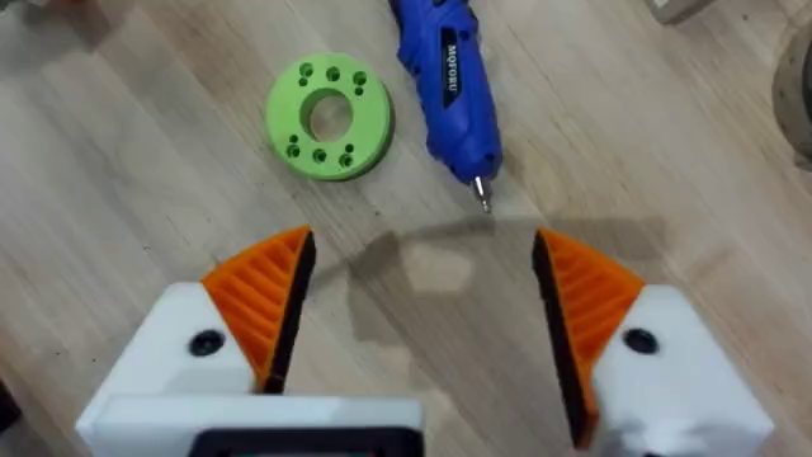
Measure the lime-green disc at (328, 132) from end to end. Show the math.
Actual span ≈ 8.7 cm
Edge pixels: (328, 53), (328, 179)
Apparent span = 179 - 53 = 126 px
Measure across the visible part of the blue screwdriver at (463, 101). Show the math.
Actual span ≈ 4.5 cm
Edge pixels: (423, 109), (491, 96)
Apparent span = sqrt((491 - 423)^2 + (109 - 96)^2) = 69 px
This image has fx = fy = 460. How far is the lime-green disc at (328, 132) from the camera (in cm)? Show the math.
Distance from the camera = focal length * actual span / apparent span = 460 * 8.7 / 126 = 31.8 cm
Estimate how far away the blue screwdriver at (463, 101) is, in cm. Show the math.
Distance from the camera = focal length * actual span / apparent span = 460 * 4.5 / 69 = 30.0 cm
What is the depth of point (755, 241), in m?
0.325
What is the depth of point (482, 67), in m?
0.304
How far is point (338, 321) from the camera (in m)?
0.345
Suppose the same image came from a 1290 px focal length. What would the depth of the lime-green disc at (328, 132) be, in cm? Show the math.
Distance from the camera = focal length * actual span / apparent span = 1290 * 8.7 / 126 = 89.1 cm
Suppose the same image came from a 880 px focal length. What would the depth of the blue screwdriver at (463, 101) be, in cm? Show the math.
Distance from the camera = focal length * actual span / apparent span = 880 * 4.5 / 69 = 57.4 cm
